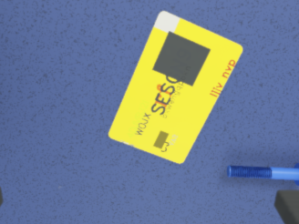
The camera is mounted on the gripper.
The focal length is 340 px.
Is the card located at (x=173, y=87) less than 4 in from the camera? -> Nope.
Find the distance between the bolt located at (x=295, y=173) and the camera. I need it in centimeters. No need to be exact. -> 22 cm, roughly.
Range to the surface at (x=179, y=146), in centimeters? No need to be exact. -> 22 cm or so.
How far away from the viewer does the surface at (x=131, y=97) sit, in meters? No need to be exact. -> Around 0.21 m.
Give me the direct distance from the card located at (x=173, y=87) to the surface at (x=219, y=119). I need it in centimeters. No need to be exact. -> approx 4 cm
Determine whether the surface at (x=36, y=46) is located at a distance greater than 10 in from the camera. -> Nope.
